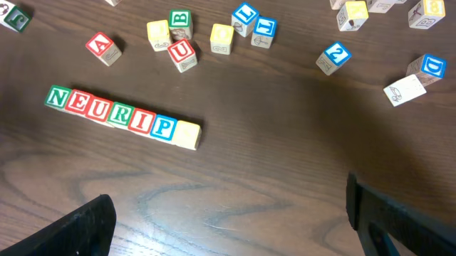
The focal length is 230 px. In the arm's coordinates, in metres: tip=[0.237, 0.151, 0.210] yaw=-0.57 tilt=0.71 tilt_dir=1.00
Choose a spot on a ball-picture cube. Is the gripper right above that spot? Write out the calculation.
Ball-picture cube: at (263, 34)
Going straight down, the gripper lands at: (225, 200)
Offset right in the image ≈ 0.053 m
Offset up in the image ≈ 0.225 m
Image right, in the arm's axes = (cos(yaw), sin(yaw)) = (cos(-0.57), sin(-0.57)) = (0.842, -0.540)
Image up, in the arm's axes = (-sin(yaw), cos(yaw)) = (0.540, 0.842)
Move = offset right × image right + offset up × image up = 0.053 × (0.842, -0.540) + 0.225 × (0.540, 0.842) = (0.166, 0.161) m
Target = tip + move = (0.237, 0.151) + (0.166, 0.161) = (0.403, 0.312) m
Length of the move = √(0.166² + 0.161²) = 0.231 m
Lined up (within 0.02 m)? 0.231 ≥ 0.02, so no
